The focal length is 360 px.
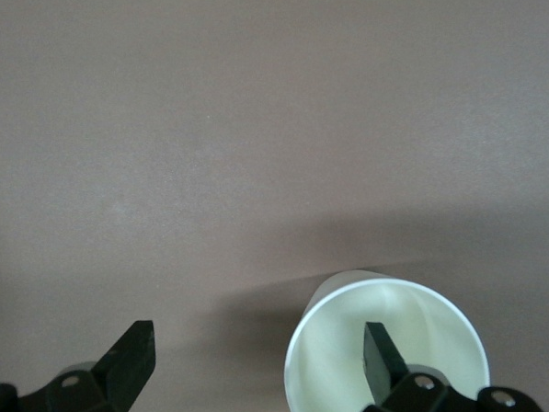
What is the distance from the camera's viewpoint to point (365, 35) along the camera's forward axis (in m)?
0.219

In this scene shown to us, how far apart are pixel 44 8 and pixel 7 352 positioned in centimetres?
22.1

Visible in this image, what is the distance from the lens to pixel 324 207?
21.8 cm

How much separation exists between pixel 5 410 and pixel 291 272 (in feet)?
0.487

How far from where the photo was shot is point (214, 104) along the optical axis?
0.224m

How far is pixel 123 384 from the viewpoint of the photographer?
123 mm

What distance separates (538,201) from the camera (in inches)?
8.33

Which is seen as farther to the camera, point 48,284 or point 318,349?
point 48,284

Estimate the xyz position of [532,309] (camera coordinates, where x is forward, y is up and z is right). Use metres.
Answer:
(0.210, -0.063, 0.156)

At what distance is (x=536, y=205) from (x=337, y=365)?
15.4 centimetres

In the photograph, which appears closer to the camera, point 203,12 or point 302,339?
point 302,339

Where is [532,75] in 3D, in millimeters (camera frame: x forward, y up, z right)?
(213, 80, 158)

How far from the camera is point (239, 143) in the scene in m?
0.222

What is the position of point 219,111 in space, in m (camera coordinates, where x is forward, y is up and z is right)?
(0.223, 0.059, -0.034)

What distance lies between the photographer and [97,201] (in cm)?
22.6

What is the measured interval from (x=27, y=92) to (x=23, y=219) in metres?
0.082

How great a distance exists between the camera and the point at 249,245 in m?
0.220

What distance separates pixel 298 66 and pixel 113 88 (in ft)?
0.387

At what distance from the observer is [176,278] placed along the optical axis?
0.730ft

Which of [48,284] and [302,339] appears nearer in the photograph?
[302,339]

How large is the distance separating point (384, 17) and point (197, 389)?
259mm
